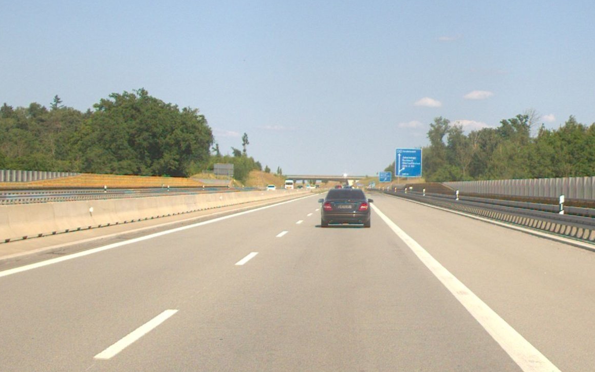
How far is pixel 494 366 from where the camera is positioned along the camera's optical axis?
14.7m

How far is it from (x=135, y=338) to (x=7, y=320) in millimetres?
2772

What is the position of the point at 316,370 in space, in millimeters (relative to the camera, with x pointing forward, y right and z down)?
(14495, 160, 1506)

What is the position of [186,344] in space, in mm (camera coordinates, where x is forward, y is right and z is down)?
(16713, -1052, 1493)

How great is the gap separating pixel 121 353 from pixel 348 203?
4399 centimetres

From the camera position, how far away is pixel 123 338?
17267 mm

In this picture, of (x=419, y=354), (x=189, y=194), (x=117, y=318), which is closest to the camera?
(x=419, y=354)

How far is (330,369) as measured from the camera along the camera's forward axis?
571 inches

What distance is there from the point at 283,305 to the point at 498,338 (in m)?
5.09

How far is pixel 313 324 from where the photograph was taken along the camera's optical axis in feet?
62.7

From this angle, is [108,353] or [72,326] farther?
[72,326]

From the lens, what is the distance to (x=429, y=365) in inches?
585

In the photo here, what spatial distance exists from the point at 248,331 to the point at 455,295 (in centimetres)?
619

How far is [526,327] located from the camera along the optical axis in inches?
732

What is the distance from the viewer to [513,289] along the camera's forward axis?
82.6ft

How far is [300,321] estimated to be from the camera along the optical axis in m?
19.4

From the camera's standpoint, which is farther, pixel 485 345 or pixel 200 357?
pixel 485 345

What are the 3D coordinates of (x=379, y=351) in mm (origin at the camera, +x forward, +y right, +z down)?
(16041, 754, 1501)

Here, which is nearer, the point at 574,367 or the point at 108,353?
the point at 574,367

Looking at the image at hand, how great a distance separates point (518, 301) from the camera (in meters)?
22.6

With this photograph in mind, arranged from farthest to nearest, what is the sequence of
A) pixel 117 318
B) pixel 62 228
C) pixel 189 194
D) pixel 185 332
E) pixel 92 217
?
pixel 189 194 → pixel 92 217 → pixel 62 228 → pixel 117 318 → pixel 185 332

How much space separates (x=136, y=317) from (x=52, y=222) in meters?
23.7

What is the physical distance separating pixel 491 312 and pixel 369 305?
6.17 feet
